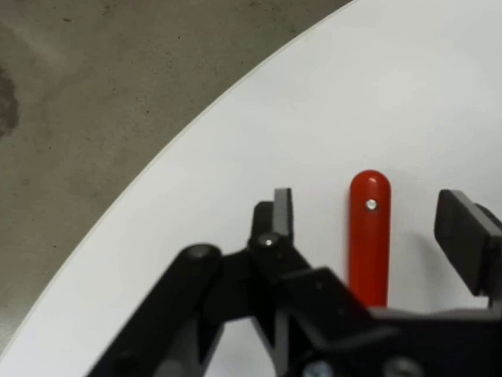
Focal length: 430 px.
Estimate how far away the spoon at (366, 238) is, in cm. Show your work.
Real span: about 1.8 cm
Endpoints: (348, 238), (389, 238)
Apparent span = 389 - 348 = 41 px
Depth = focal length * real span / apparent span = 430 * 1.8 / 41 = 18.9 cm
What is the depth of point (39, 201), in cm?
98.6
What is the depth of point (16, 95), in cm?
107.3
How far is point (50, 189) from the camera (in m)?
0.992
